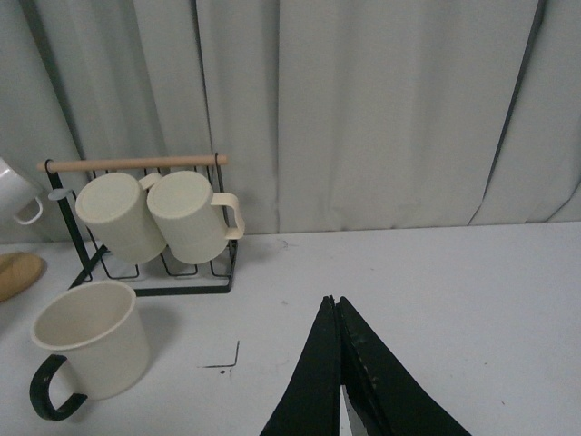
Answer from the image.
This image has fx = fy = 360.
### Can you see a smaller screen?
Nope

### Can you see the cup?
Yep

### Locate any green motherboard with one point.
Not in view

